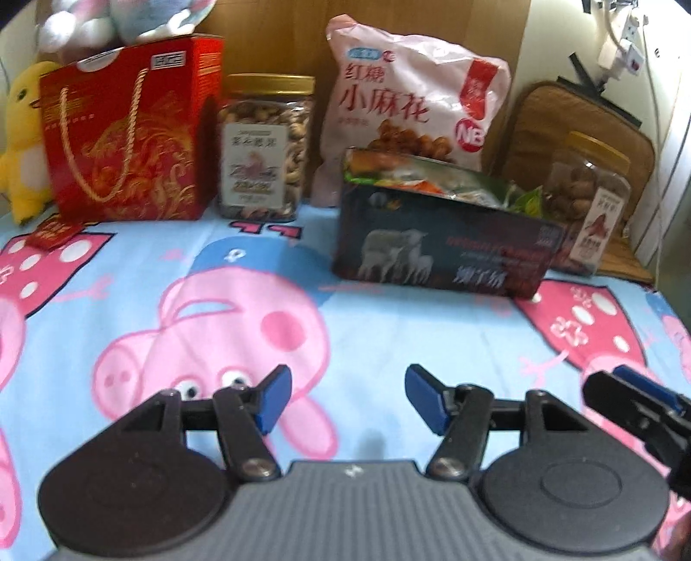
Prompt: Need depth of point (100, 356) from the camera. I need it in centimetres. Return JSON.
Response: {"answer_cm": 16.1}

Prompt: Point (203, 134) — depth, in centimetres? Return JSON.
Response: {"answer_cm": 27.4}

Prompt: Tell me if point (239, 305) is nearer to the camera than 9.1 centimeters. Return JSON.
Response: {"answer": false}

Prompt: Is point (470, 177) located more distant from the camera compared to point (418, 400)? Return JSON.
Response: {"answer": true}

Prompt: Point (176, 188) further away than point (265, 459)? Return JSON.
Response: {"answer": true}

